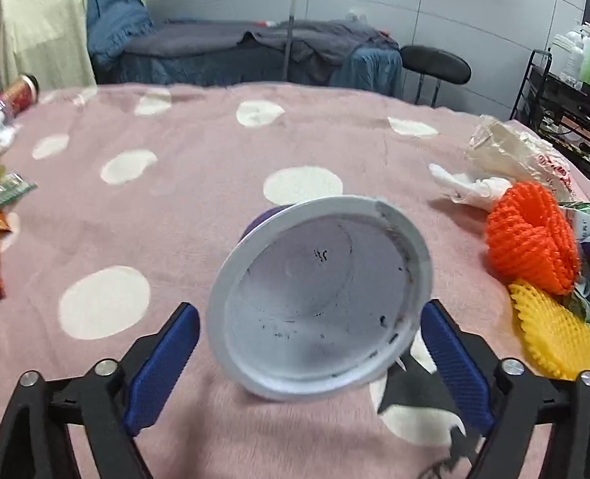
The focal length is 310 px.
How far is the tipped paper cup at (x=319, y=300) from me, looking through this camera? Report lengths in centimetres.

approximately 16.6 centimetres

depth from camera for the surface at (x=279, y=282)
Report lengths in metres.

approximately 0.156 metres

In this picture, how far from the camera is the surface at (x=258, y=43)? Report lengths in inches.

approximately 31.6 inches

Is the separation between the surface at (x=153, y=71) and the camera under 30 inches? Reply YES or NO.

NO

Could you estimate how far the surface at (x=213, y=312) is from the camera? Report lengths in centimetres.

approximately 10.2 centimetres

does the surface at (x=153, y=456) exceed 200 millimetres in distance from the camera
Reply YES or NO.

NO

